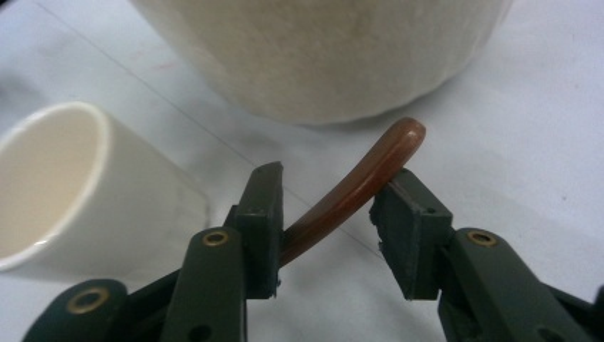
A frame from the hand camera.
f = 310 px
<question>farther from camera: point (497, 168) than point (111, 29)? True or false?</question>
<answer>false</answer>
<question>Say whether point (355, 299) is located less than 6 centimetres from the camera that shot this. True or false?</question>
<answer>false</answer>
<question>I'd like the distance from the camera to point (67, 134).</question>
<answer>about 12.5 centimetres</answer>
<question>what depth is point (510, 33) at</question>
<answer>about 15.3 centimetres</answer>
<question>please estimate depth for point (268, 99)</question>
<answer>about 12.6 centimetres</answer>
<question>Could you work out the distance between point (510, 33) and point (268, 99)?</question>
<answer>about 12.7 centimetres</answer>
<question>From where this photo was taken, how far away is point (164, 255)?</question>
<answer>about 13.0 centimetres</answer>
